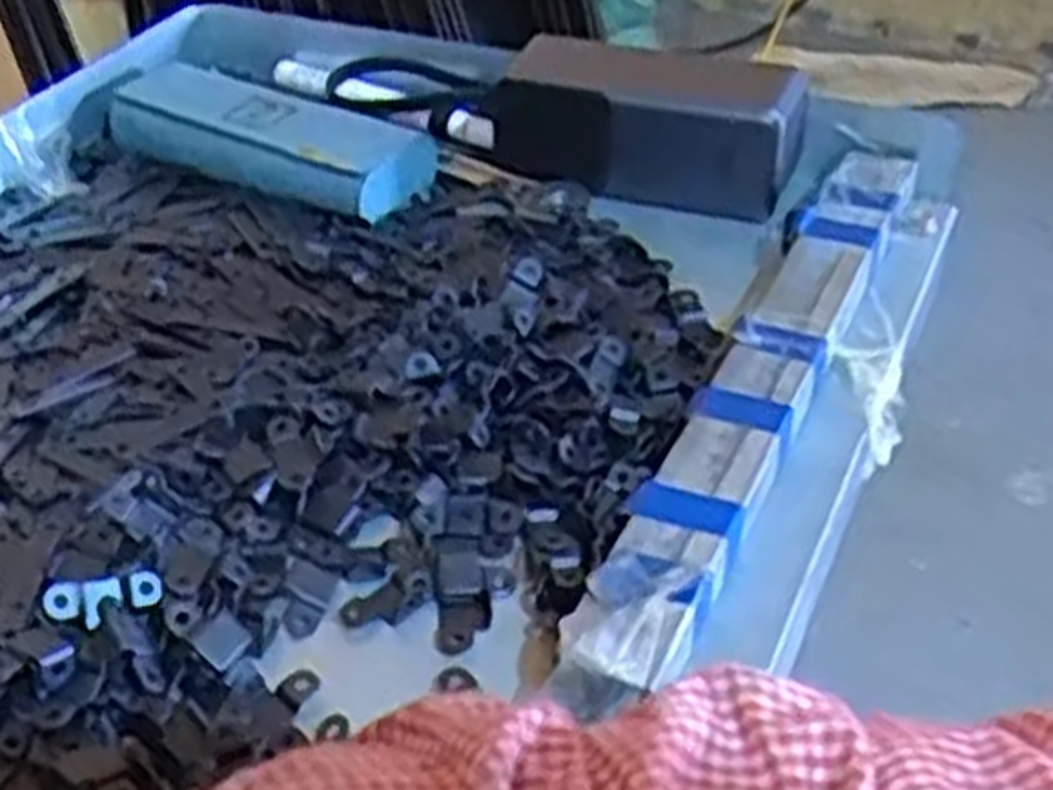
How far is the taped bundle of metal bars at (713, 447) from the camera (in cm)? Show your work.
Edges: (913, 160), (569, 708)
True span ≈ 22.7 cm
Span in pixels = √((913 − 569)² + (708 − 160)²) = 647 px
Focal length ≈ 1380 px
Depth = focal length × true span / span in pixels = 1380 × 22.7 / 647 = 48.4 cm
